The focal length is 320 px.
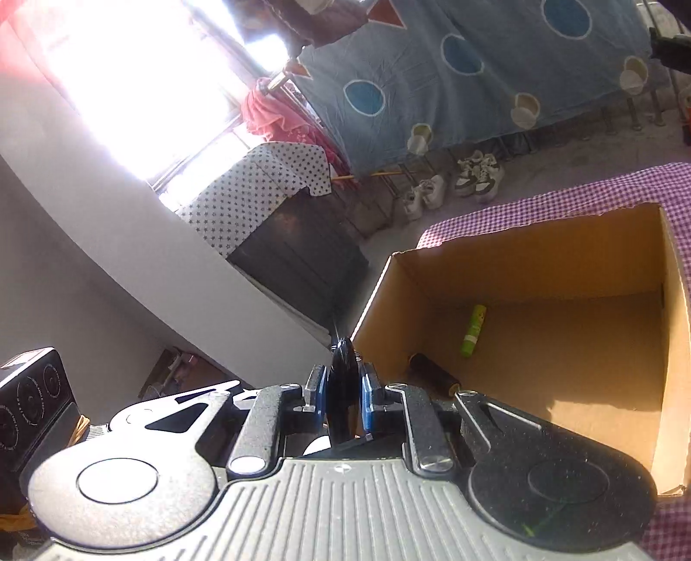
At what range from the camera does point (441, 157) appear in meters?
1.496

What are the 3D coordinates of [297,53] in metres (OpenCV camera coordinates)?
(-0.156, -0.834, 0.880)

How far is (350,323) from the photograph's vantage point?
4.304ft

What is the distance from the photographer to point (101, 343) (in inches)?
43.43

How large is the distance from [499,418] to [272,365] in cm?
101.9

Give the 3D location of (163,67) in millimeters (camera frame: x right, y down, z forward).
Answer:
(-1101, -1393, 1382)

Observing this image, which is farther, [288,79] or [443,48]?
[288,79]

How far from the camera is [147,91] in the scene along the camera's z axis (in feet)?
4.459

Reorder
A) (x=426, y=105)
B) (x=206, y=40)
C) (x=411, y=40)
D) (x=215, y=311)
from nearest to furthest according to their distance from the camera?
1. (x=215, y=311)
2. (x=411, y=40)
3. (x=426, y=105)
4. (x=206, y=40)

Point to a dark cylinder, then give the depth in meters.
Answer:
[432, 373], 0.340 meters

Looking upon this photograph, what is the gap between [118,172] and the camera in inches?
29.08

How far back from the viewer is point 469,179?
4.327 ft

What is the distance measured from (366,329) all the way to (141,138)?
179.9 cm

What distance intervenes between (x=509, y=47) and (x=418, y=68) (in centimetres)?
41.8

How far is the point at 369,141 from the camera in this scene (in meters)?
1.539

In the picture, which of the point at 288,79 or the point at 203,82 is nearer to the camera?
the point at 288,79

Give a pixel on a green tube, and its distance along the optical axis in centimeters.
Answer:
[473, 330], 33.4 centimeters

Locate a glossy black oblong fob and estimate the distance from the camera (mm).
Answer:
(343, 388), 126 mm

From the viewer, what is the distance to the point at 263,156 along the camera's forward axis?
1120mm

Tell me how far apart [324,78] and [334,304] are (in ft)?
3.627

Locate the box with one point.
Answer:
(673, 345)
